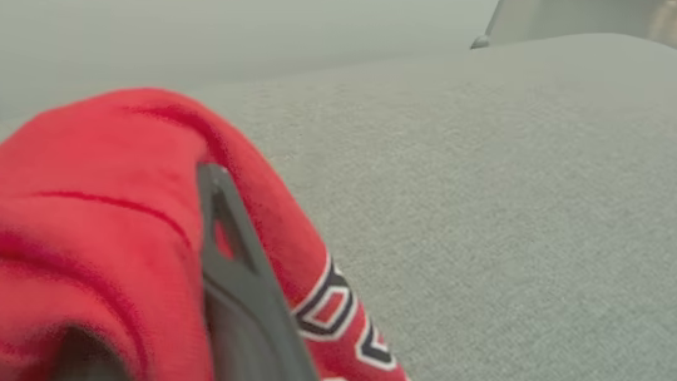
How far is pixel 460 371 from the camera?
13.54 inches

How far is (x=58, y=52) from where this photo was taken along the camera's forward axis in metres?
0.653

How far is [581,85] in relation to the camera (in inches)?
28.68

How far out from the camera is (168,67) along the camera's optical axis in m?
0.770

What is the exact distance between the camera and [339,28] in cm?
94.2

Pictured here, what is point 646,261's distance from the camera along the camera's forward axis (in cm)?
47.1

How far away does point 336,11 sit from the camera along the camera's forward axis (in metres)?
0.918

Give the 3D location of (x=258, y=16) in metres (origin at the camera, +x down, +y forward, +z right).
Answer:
(-0.236, 0.828, -0.103)

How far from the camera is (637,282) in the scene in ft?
1.474

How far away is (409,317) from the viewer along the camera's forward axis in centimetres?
36.2
